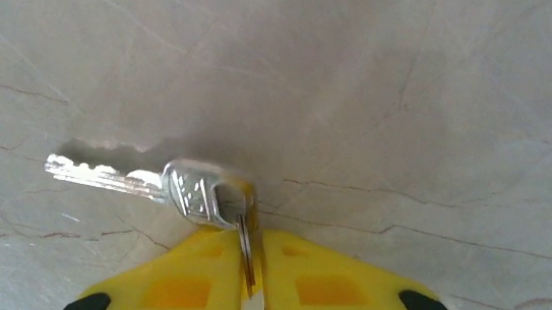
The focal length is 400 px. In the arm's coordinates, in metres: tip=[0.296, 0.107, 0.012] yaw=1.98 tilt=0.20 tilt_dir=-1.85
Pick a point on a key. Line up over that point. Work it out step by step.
Key: pixel (191, 187)
Where the gripper would land: (253, 242)
Offset right in the picture: about -0.014 m
Offset up in the picture: about 0.016 m
Picture right, in the arm's axes = (cos(yaw), sin(yaw)) = (cos(1.98), sin(1.98)) = (-0.398, 0.917)
Picture up, in the arm's axes = (-sin(yaw), cos(yaw)) = (-0.917, -0.398)
Move = offset right * picture right + offset up * picture up = -0.014 * (-0.398, 0.917) + 0.016 * (-0.917, -0.398) = (-0.009, -0.019) m
Target = tip + move = (0.296, 0.107) + (-0.009, -0.019) = (0.287, 0.088) m
Distance to move = sqrt((-0.009)^2 + (-0.019)^2) = 0.021 m
Lined up before the move (within 0.02 m)? 0.021 >= 0.02, so no
